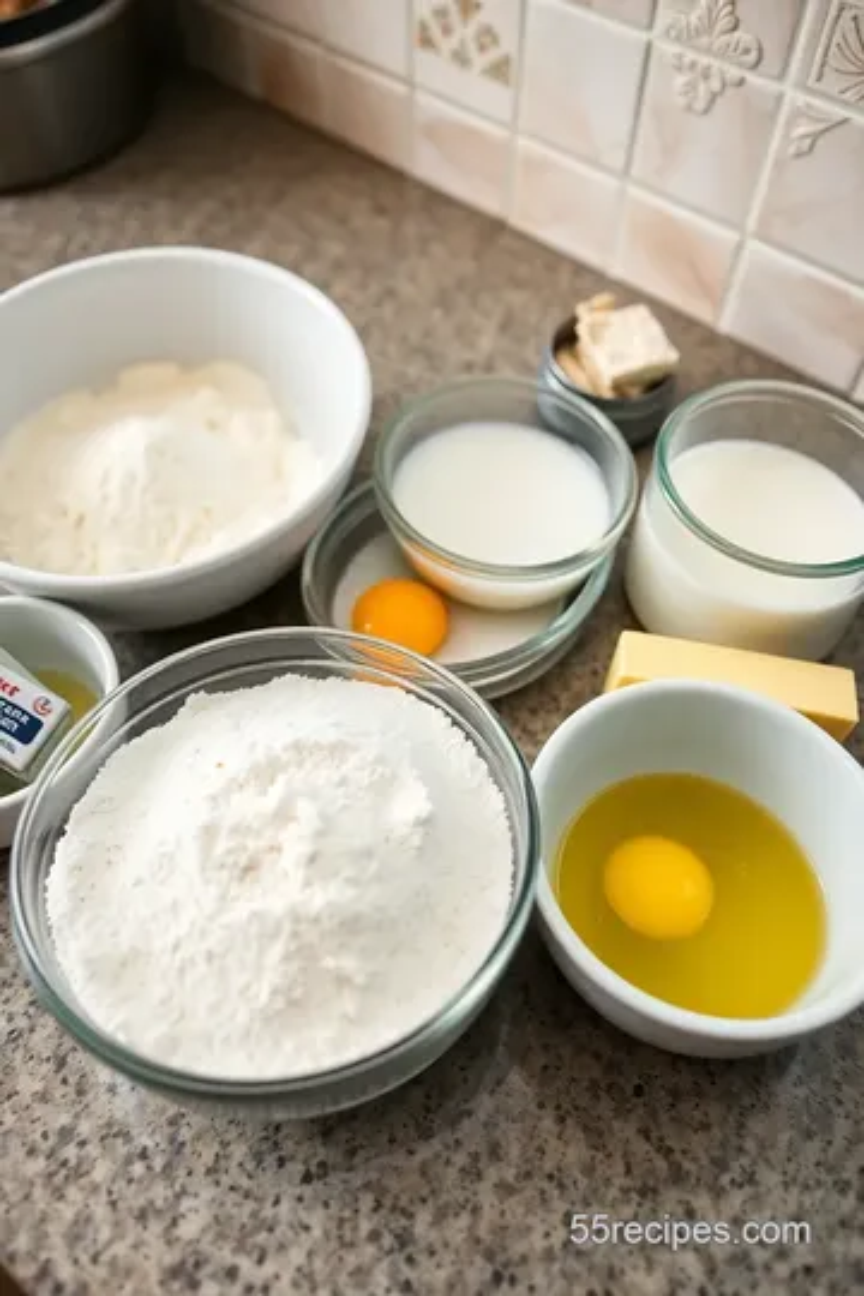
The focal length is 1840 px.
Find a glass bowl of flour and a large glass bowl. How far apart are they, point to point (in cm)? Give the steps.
Glass bowl of flour: at (279, 870), depth ≈ 65.9 cm
Large glass bowl: at (159, 711), depth ≈ 74.2 cm
Offset across the image ≈ 7.7 cm
Depth offset = 74.2 - 65.9 = 8.3 cm
Straight-line distance = √(offset across the image² + depth offset²) = √(7.7² + 8.3²) = 11.3 cm
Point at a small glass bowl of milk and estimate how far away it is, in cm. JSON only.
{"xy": [505, 490], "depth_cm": 85.9}
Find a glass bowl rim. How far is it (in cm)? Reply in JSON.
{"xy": [303, 1078], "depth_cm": 62.7}
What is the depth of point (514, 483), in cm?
86.1
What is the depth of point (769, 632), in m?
0.79
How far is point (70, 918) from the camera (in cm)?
67.6
